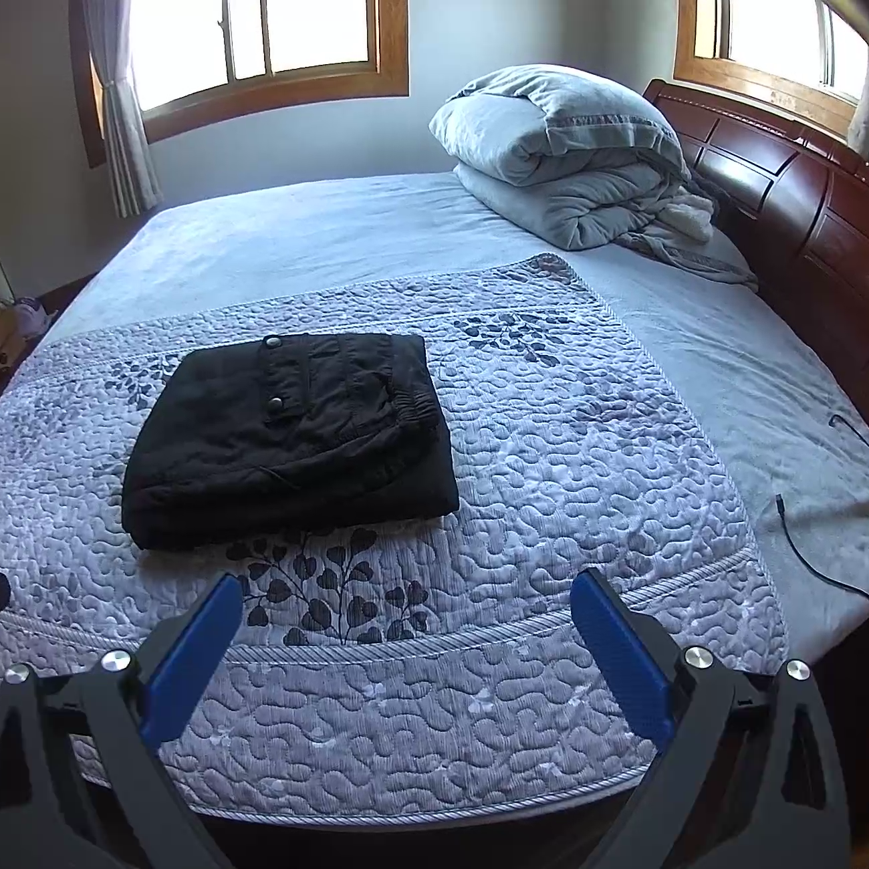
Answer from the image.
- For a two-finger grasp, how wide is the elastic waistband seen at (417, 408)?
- around 0.042m
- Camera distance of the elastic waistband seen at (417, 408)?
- around 0.371m
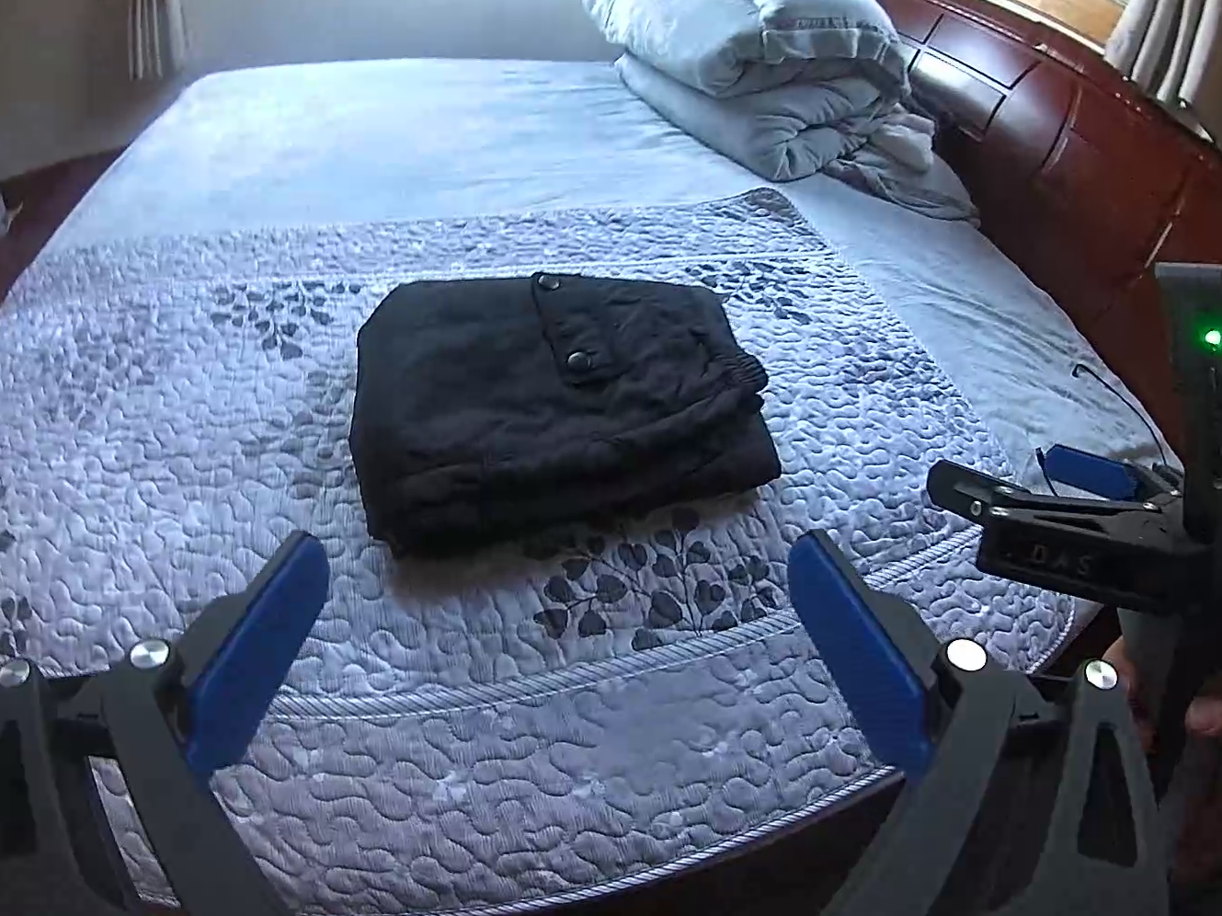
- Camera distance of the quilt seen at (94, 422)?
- around 0.469m
